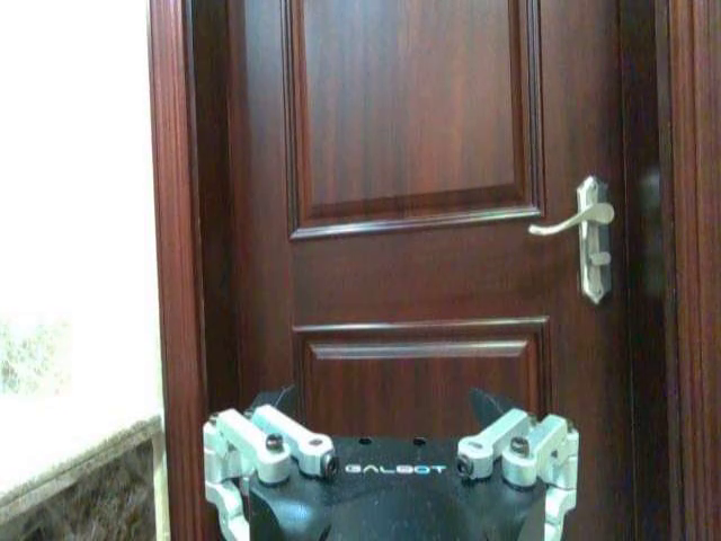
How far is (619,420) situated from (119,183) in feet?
2.80

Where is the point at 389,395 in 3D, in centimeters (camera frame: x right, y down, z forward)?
(3.7, 15.3, 62.3)

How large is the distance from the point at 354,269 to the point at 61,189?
53.7cm

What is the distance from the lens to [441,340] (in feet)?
1.98

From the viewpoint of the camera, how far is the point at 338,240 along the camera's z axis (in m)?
0.64

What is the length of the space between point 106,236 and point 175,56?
0.26 m

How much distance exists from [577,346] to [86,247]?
82.6 centimetres

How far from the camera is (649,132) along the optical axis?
480mm

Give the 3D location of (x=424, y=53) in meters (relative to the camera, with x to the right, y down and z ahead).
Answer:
(0.093, -0.270, 0.604)

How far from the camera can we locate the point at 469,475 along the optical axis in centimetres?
12.3

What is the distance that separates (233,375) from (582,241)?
594mm

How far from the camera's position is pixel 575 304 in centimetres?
55.8

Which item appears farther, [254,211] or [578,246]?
[254,211]

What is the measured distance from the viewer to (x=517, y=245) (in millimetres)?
575

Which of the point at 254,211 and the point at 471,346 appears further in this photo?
the point at 254,211

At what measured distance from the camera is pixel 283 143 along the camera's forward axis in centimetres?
65.3

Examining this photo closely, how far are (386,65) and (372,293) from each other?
11.28 inches

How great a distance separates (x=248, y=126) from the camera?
0.66m

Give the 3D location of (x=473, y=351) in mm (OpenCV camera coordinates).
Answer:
(171, 93, 592)

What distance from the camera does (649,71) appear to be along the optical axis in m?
0.48

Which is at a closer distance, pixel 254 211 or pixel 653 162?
pixel 653 162

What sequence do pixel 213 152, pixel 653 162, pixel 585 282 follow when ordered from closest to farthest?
pixel 653 162, pixel 585 282, pixel 213 152

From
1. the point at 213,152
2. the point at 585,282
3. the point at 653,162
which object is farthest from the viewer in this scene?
the point at 213,152
